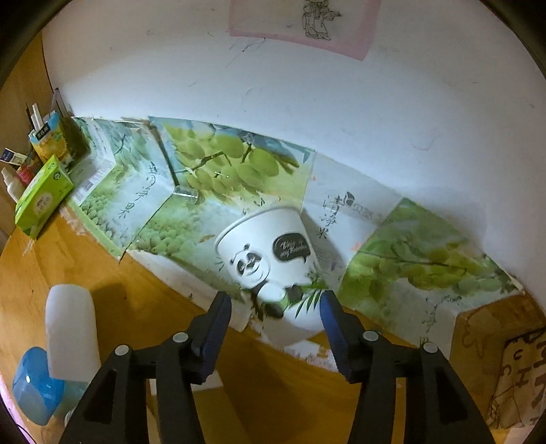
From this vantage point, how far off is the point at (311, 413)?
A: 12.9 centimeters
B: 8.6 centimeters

A

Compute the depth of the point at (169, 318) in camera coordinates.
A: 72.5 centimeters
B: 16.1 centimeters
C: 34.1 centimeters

B

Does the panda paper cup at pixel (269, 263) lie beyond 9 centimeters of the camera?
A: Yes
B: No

A

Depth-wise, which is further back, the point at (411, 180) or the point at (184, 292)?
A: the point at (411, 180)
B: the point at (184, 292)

B

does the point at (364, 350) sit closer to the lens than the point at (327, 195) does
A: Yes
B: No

A

